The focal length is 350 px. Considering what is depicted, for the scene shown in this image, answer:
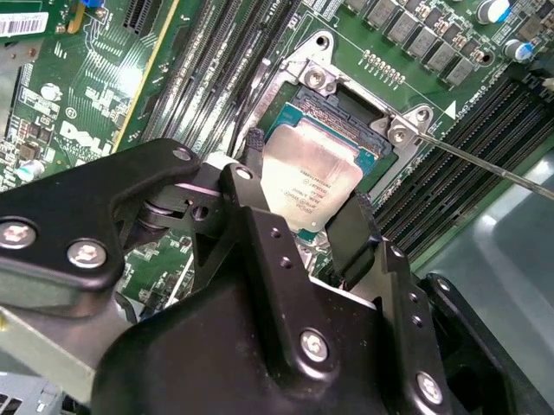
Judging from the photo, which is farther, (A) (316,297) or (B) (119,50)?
(B) (119,50)

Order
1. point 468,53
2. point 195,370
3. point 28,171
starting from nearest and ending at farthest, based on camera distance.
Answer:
point 195,370 → point 468,53 → point 28,171

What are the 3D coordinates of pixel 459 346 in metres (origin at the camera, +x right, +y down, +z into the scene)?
(0.052, 0.040, 0.096)

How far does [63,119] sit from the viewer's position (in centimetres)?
16.3

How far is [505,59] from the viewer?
0.142 meters

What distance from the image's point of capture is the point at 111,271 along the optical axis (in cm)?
6.1

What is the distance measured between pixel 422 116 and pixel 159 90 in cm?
11.7

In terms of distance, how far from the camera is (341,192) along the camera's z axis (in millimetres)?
148

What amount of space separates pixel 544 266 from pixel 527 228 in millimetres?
22

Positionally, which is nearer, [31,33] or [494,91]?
[31,33]

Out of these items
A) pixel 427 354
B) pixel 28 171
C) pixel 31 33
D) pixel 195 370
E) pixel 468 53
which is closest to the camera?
pixel 195 370

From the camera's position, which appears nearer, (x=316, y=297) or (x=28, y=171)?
(x=316, y=297)

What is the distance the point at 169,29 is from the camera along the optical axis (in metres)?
0.114

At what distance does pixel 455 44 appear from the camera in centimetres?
13.9

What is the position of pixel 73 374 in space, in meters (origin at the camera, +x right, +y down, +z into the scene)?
(-0.034, 0.028, 0.056)

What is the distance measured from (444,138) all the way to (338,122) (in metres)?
0.051

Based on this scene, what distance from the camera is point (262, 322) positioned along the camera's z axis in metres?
0.066

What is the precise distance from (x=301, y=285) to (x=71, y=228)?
0.047 metres

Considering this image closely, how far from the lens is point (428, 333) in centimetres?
8.3

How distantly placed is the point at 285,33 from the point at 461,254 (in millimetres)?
141

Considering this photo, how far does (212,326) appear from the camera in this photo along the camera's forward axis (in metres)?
0.063

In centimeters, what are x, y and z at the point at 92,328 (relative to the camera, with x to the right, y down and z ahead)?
(-3.3, 2.2, 6.1)

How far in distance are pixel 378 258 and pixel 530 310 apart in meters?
0.075
